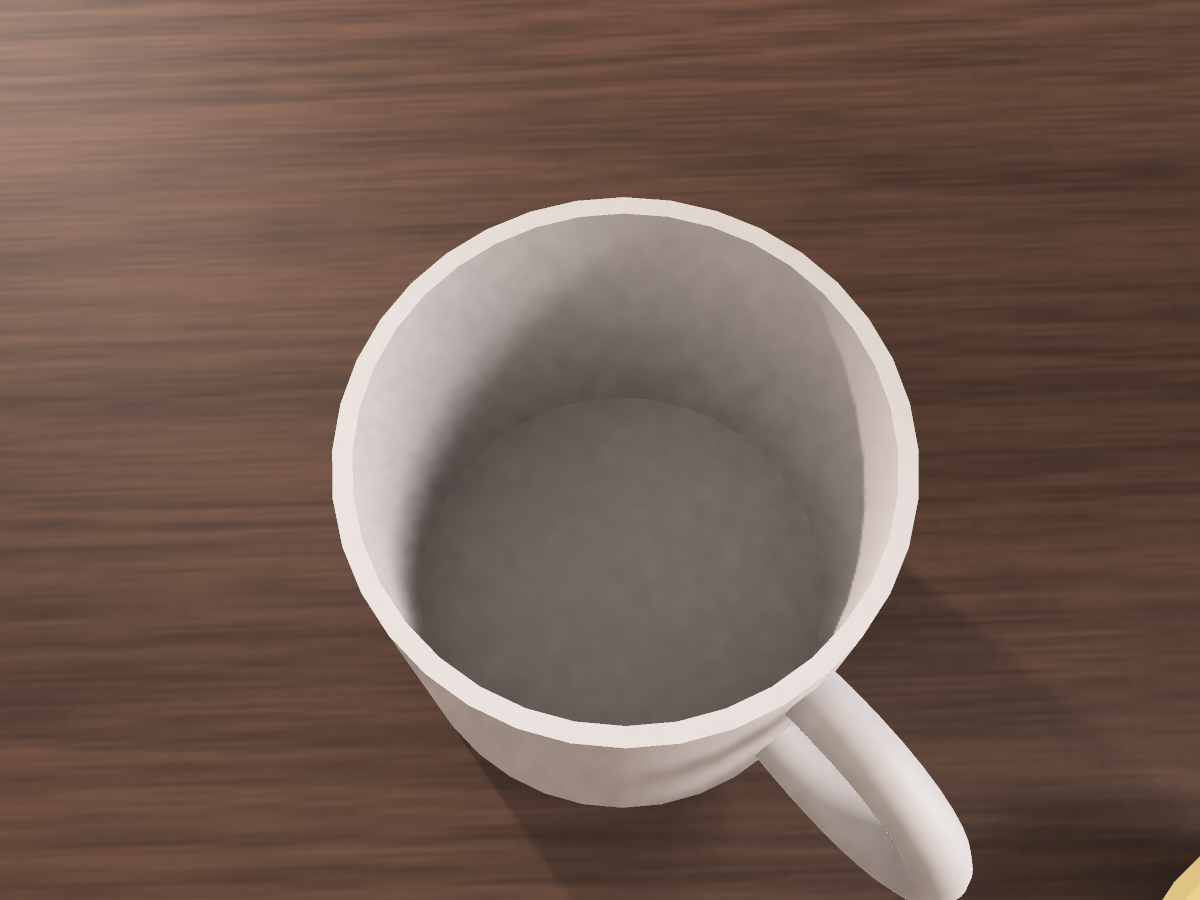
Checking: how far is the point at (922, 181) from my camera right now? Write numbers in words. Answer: Twelve inches.
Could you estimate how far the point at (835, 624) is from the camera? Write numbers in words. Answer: Nine inches.
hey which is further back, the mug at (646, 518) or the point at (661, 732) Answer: The mug at (646, 518).
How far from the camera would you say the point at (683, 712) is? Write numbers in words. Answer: Ten inches.
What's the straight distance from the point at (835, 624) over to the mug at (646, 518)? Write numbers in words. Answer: Two inches.
